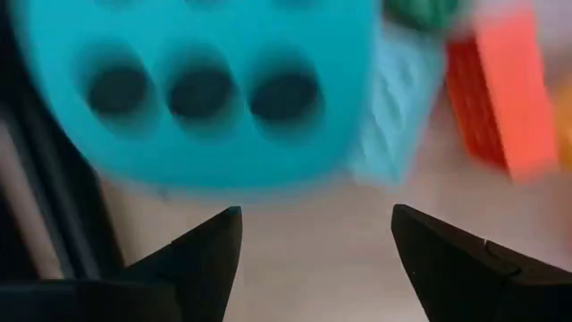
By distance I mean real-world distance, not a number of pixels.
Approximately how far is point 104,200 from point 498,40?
0.658 ft

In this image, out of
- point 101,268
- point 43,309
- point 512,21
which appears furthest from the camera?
point 101,268

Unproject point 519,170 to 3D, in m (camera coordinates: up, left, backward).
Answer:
(-0.003, -0.097, -0.120)

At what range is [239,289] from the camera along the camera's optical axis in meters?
0.175

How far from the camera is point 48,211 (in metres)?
0.165

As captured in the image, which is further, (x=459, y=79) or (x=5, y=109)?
(x=5, y=109)

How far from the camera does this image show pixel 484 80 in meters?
0.110

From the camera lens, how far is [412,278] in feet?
0.303

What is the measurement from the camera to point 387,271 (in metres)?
0.173

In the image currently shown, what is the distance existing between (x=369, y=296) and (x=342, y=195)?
71 mm

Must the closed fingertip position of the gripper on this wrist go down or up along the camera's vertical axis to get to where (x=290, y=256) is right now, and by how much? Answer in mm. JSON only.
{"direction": "down", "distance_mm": 35}

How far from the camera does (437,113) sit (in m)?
0.145

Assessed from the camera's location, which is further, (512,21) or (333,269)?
(333,269)

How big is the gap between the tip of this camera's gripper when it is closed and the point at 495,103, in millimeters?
82

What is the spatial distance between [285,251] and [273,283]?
24 mm

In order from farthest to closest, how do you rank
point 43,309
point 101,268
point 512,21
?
point 101,268, point 512,21, point 43,309

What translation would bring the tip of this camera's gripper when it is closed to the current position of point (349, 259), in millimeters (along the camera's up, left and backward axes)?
(-37, -26, -60)

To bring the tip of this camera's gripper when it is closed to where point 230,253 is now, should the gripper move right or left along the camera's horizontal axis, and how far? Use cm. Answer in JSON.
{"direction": "left", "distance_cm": 2.8}

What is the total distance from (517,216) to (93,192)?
0.240 metres

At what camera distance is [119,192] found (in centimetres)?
15.9

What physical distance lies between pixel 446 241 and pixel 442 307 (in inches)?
0.73

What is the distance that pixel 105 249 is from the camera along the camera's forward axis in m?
0.167

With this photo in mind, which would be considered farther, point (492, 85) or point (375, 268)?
point (375, 268)

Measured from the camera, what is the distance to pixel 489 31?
10.3 centimetres

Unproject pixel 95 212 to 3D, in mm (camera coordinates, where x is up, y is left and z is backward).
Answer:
(-28, 110, -164)

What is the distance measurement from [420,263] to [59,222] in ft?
0.620

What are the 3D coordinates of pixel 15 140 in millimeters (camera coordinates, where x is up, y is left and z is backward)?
(12, 146, -154)
